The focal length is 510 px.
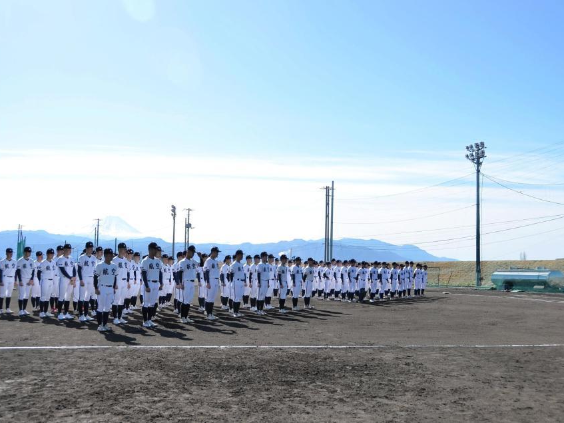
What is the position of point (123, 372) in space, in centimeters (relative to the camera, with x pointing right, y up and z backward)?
(-266, -270, -857)

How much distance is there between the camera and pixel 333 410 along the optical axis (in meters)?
6.68

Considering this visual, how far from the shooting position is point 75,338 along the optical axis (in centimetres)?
1219

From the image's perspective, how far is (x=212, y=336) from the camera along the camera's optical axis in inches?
517

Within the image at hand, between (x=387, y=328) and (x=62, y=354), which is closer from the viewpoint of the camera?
(x=62, y=354)

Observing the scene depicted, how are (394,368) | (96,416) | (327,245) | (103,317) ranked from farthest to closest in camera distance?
(327,245) > (103,317) > (394,368) > (96,416)

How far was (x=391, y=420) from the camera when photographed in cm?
631

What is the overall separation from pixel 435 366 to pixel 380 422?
3.75 m

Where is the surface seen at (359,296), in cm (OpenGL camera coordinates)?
(432, -474, -2814)

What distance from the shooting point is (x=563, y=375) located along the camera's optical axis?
887cm

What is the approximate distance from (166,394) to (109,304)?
6.93 m

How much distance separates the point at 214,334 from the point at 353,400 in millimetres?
6981

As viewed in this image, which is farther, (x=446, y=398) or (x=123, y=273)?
(x=123, y=273)

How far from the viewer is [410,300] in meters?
29.2

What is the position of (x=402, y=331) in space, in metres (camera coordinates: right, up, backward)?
(3.55, -3.54, -14.94)

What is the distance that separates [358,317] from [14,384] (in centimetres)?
1324

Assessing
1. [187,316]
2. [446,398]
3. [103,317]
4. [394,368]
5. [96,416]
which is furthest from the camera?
[187,316]

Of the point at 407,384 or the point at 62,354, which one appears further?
the point at 62,354

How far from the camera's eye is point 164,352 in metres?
10.4

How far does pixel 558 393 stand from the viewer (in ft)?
25.1

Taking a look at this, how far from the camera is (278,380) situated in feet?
27.4

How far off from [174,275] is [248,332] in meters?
3.22

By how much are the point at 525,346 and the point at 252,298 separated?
480 inches
